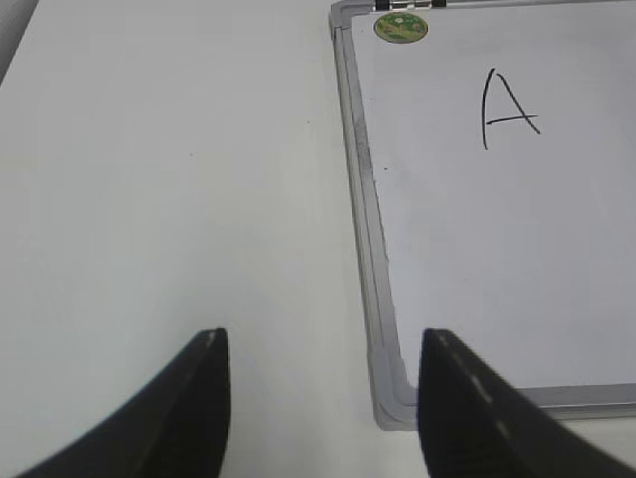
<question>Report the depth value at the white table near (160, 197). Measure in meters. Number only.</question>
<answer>0.442</answer>
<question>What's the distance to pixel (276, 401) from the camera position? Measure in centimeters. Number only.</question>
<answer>34.2</answer>
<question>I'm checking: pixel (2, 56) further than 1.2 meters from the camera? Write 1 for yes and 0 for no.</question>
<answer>0</answer>
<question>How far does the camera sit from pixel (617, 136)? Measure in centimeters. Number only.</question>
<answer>46.2</answer>
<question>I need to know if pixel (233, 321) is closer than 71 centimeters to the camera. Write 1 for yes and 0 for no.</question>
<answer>1</answer>
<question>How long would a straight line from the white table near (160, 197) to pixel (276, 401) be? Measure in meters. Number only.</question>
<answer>0.195</answer>
